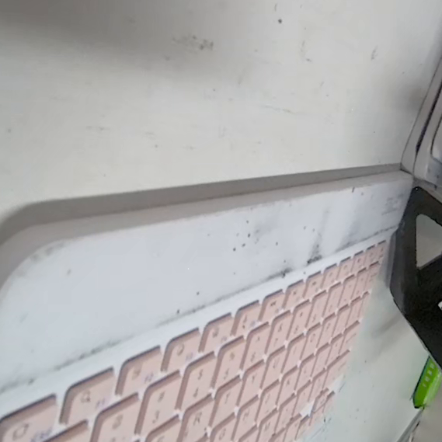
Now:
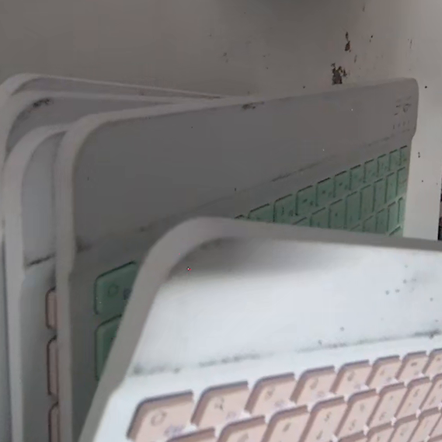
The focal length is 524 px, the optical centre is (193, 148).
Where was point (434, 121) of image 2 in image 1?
out of view
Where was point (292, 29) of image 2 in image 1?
out of view
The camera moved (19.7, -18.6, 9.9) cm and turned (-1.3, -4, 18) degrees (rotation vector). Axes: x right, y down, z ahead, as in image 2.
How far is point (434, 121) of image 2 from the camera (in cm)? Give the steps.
Match in image 1: out of view, so can't triangulate
Estimated depth ≈ 53.0 cm
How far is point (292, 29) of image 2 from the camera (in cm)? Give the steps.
Match in image 1: out of view, so can't triangulate
Estimated depth ≈ 28.6 cm
